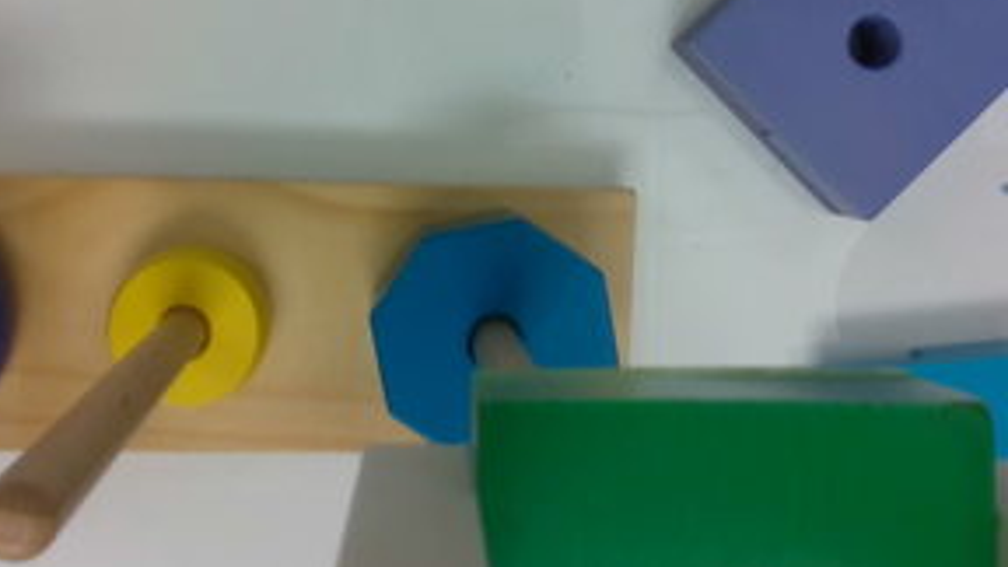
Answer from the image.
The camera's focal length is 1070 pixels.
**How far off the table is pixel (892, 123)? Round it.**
Relative to the table, the height of pixel (892, 123) is 1 inch.

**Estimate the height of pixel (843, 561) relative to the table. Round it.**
Measured up from the table, pixel (843, 561) is at 10 inches.

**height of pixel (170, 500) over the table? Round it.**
Pixel (170, 500) is 0 inches above the table.

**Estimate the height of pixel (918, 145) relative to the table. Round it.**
Relative to the table, the height of pixel (918, 145) is 1 inch.

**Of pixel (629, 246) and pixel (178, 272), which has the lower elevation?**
Of pixel (629, 246) and pixel (178, 272), pixel (629, 246) is lower.

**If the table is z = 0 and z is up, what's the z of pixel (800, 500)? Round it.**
Measured up from the table, pixel (800, 500) is at 10 inches.

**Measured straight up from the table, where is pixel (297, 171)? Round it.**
Relative to the table, the height of pixel (297, 171) is 0 inches.

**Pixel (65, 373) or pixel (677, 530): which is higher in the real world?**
The one that's higher is pixel (677, 530).

